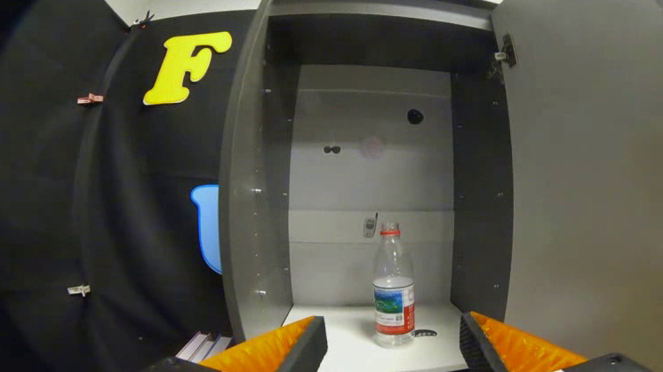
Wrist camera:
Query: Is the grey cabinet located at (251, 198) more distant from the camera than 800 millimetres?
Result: no
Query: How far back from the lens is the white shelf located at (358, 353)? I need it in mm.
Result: 364 millimetres
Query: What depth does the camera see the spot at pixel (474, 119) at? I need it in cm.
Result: 45.4 centimetres
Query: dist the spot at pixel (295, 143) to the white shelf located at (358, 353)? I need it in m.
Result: 0.467 metres
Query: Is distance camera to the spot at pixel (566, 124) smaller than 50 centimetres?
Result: yes
